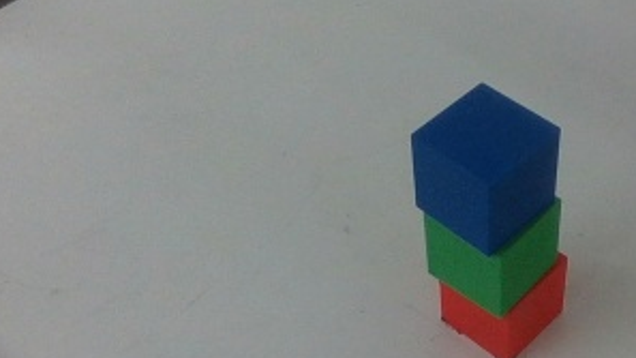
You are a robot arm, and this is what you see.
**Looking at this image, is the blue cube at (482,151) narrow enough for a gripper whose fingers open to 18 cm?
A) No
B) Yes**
B

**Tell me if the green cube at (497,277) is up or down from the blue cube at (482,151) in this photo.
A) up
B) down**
B

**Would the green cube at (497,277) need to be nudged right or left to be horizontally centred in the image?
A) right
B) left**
B

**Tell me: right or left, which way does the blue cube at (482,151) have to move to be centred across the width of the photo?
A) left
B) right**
A

